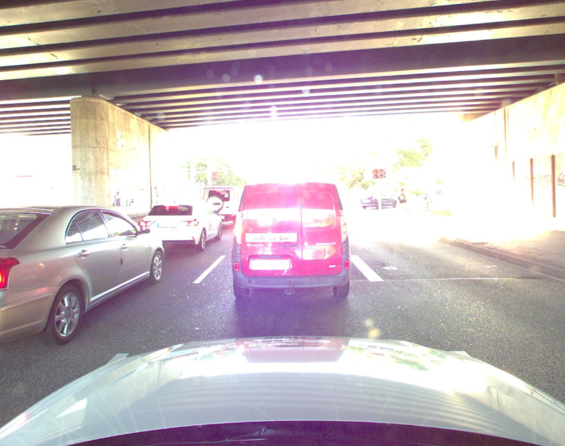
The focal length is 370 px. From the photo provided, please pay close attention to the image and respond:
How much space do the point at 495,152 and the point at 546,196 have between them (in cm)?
336

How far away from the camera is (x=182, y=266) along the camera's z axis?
834 cm

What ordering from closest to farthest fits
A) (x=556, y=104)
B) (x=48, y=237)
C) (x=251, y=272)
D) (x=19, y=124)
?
(x=48, y=237), (x=251, y=272), (x=556, y=104), (x=19, y=124)

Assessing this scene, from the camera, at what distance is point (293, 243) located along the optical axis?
5.14m

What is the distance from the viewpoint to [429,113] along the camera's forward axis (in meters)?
17.6

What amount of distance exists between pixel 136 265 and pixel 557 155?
12699 mm

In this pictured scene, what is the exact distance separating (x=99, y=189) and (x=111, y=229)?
8408 mm

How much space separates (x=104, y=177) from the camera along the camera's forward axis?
1268 centimetres

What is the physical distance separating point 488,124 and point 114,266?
1589 centimetres

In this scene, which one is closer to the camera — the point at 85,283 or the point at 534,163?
the point at 85,283

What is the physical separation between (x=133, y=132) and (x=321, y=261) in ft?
40.8

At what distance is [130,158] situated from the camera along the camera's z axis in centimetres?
1457

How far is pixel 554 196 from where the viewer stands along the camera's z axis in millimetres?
11748

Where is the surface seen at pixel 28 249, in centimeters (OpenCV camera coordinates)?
(-245, 25, 361)

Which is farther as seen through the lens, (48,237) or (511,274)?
(511,274)

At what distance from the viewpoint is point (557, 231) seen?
11.3 meters

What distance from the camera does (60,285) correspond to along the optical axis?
12.5 ft

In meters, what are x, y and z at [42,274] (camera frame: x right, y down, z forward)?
(-2.33, 0.48, 3.65)

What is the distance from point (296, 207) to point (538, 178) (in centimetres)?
1134

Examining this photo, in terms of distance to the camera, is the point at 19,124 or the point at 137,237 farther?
the point at 19,124

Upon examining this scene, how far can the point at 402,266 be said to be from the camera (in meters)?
7.84

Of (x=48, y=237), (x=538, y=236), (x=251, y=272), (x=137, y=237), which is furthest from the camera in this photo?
(x=538, y=236)

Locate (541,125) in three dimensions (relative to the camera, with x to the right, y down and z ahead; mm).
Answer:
(8725, -3286, 12206)
